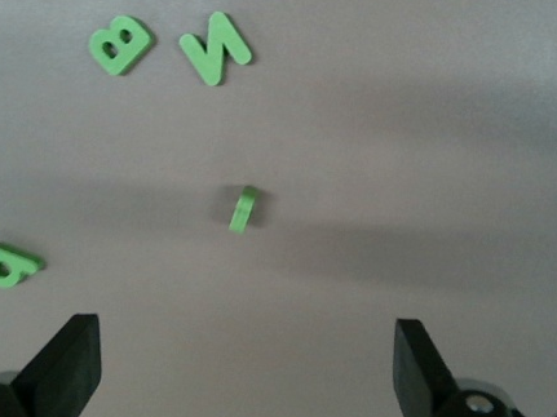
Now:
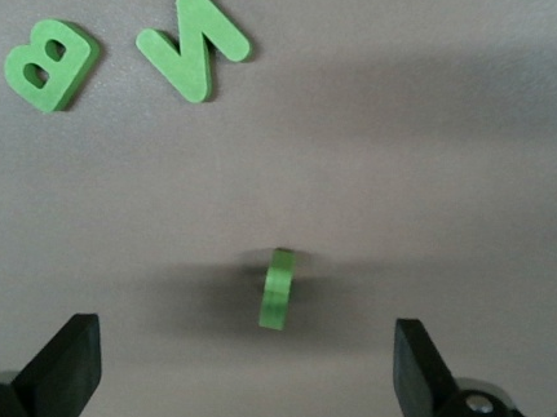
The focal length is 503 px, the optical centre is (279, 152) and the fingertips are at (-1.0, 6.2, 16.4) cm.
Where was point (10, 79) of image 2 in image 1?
[92, 49]
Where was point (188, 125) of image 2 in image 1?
[202, 98]
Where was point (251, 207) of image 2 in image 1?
[234, 157]
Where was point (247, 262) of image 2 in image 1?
[226, 191]
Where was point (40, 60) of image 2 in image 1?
[114, 40]
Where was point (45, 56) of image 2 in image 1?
[118, 39]
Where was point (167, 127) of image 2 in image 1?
[189, 97]
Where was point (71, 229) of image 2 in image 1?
[113, 152]
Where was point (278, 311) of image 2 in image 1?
[241, 222]
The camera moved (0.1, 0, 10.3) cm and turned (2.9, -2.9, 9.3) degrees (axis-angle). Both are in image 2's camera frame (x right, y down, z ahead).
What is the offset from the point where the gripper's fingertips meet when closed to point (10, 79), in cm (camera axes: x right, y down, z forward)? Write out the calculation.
Match in image 1: (92, 49)
Lens distortion: small
With the camera's turn undone = (92, 49) rotated by (-2.9, 2.9, -9.3) degrees = (110, 105)
Shift in x = 110 − 10 = 100 px
Pixels from centre = 110 − 279 = -169 px
Depth = (focal length × move right − pixels from centre × move ahead) / shift = (503 × 0.1 − (-169) × 10.3) / 100 = (50.3 − (-1740.7)) / 100 = 1791 / 100 = 17.9 cm
Right of the camera = (x − centre x) × depth / focal length = (10 − 279) × 17.9 / 503 = -9.6 cm
Down from the camera = (y − centre y) × depth / focal length = (79 − 152) × 17.9 / 503 = -2.6 cm
From the fingertips = (right, down, depth) − fingertips = (-9.6, -2.6, 17.9) − (-1.0, 6.2, 16.4) = (-8.6, -8.8, 1.5) cm
Is that point where the fingertips would close? no
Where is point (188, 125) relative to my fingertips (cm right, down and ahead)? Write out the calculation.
Match in image 1: (202, 98)
Lens distortion: small
With the camera's turn undone = (202, 98) rotated by (-2.9, 2.9, -9.3) degrees = (222, 135)
Shift in x = 222 − 188 = 34 px
Pixels from centre = 222 − 279 = -57 px
Depth = (focal length × move right − pixels from centre × move ahead) / shift = (503 × 0.1 − (-57) × 10.3) / 34 = (50.3 − (-587.1)) / 34 = 637.4 / 34 = 18.7 cm
Right of the camera = (x − centre x) × depth / focal length = (188 − 279) × 18.7 / 503 = -3.4 cm
Down from the camera = (y − centre y) × depth / focal length = (125 − 152) × 18.7 / 503 = -1.0 cm
From the fingertips = (right, down, depth) − fingertips = (-3.4, -1.0, 18.7) − (-1.0, 6.2, 16.4) = (-2.4, -7.2, 2.3) cm
Is that point where the fingertips would close? no
